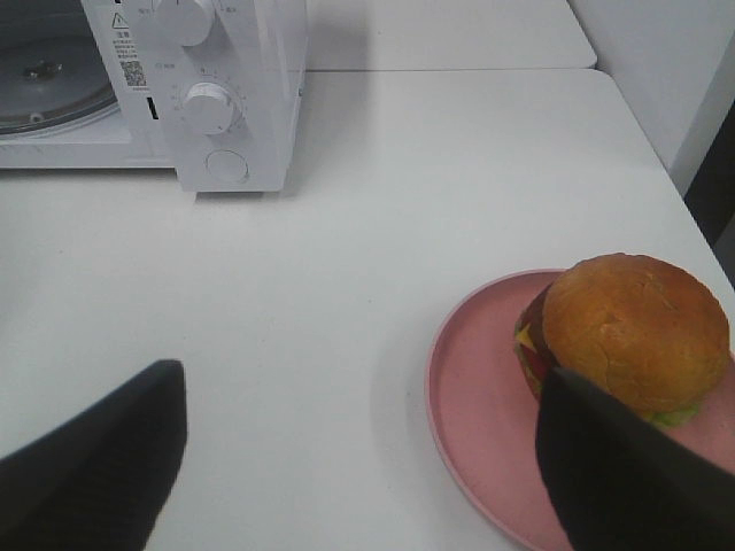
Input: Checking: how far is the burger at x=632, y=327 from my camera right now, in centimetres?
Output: 29.6 cm
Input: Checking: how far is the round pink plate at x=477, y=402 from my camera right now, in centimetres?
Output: 37.8 cm
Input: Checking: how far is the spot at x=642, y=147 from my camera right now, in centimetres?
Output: 58.6 cm
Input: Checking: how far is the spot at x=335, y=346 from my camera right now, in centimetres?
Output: 42.1 cm
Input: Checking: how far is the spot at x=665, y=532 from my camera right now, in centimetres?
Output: 7.8 cm
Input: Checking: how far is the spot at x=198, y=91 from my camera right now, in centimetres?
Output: 43.8 cm
